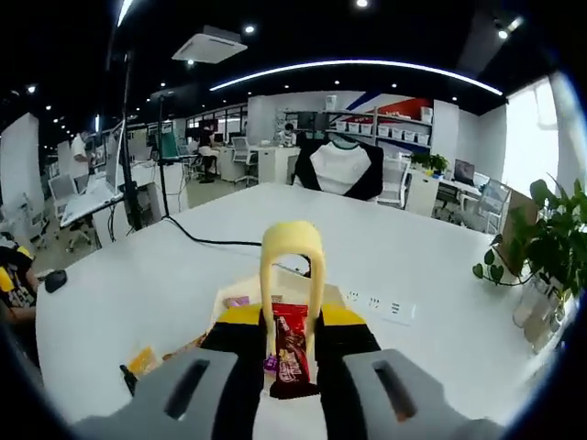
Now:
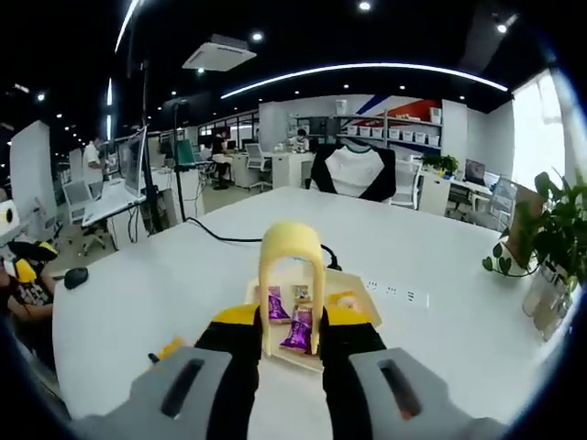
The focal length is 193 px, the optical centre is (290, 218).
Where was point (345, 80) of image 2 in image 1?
[336, 76]
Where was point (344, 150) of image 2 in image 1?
[330, 146]
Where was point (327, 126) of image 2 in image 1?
[316, 121]
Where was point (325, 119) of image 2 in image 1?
[313, 114]
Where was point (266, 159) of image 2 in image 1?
[252, 153]
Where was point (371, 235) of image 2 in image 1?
[355, 237]
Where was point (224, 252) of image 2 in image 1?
[200, 255]
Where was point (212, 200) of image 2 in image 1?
[197, 194]
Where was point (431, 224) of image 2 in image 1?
[419, 226]
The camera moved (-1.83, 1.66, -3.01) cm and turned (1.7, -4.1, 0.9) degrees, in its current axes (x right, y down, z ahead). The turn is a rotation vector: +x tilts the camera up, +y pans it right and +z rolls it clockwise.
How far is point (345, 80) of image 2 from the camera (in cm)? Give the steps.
Same point in image 1: (336, 76)
Lens distortion: too large to triangulate
Depth by eye ≈ 389.3 cm
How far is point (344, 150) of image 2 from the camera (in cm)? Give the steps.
Same point in image 1: (330, 146)
Lens distortion: small
Without the rotation = (330, 146) rotated by (-1.7, 4.1, -0.9) degrees = (343, 151)
Shift in x = 343 − 344 = -1 px, too small to triangulate
Depth by eye ≈ 99.7 cm
